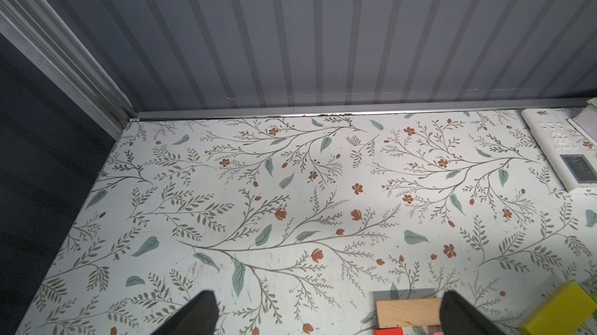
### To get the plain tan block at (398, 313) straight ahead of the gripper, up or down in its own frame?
It's down in the gripper's frame.

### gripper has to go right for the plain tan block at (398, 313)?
Yes.

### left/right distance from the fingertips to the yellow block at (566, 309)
Probably 26.5 centimeters to the right.

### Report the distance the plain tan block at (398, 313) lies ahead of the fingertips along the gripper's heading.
9.9 centimeters along the approach axis.

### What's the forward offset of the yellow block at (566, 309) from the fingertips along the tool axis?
10.3 centimeters forward.

